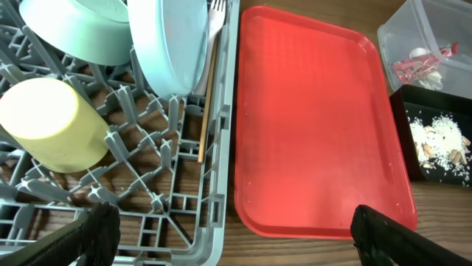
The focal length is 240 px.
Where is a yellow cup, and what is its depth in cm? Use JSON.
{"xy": [52, 126], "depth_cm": 19.5}
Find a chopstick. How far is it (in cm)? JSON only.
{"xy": [206, 103], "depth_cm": 33.9}
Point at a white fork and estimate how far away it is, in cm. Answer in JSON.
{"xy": [216, 18], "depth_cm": 35.1}
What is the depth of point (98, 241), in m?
0.082
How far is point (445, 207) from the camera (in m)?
0.417
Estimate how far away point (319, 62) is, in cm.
46.1
